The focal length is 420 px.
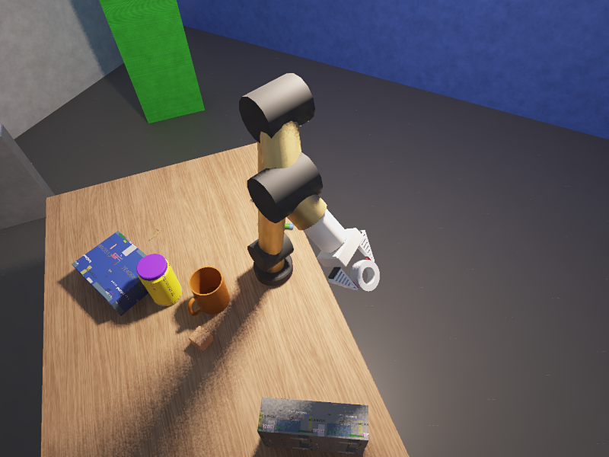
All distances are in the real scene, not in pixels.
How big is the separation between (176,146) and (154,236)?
152.2cm

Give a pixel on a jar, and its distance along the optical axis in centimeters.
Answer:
[159, 279], 102.0 centimeters

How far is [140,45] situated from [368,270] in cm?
224.6

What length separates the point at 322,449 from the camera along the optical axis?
87.6 centimetres

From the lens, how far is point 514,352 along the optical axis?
5.803ft

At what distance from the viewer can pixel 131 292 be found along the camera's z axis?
3.563 feet

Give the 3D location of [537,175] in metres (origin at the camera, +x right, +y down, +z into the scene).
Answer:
(1.341, -0.305, 2.397)

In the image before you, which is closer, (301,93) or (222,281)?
(301,93)

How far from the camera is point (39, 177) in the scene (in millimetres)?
2174

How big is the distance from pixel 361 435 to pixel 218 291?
47.0 centimetres

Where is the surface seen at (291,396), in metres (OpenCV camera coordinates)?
(-0.031, 0.390, 0.966)

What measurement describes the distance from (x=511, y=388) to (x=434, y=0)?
2.166 meters

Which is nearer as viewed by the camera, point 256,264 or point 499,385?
point 256,264

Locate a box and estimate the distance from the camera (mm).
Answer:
(314,426), 789 mm

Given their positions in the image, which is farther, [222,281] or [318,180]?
[222,281]

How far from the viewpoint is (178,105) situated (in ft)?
9.063

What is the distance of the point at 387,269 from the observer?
2039 mm

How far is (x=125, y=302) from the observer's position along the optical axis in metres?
1.091

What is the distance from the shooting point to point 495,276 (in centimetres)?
199.6
